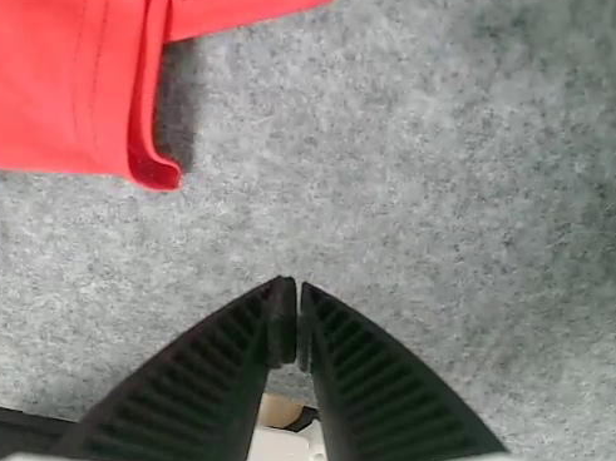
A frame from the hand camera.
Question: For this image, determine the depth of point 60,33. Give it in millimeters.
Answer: Approximately 177 millimeters.

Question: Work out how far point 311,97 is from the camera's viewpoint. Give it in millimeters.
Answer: That's 188 millimeters.

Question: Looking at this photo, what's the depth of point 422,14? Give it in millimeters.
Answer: Maybe 171 millimeters.

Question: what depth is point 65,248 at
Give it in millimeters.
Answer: 230 millimeters.

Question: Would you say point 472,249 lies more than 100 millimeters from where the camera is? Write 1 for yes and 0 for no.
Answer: 1

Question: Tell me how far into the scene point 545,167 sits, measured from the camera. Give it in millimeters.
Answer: 195 millimeters.

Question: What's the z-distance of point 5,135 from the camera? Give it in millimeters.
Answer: Roughly 205 millimeters from the viewpoint.

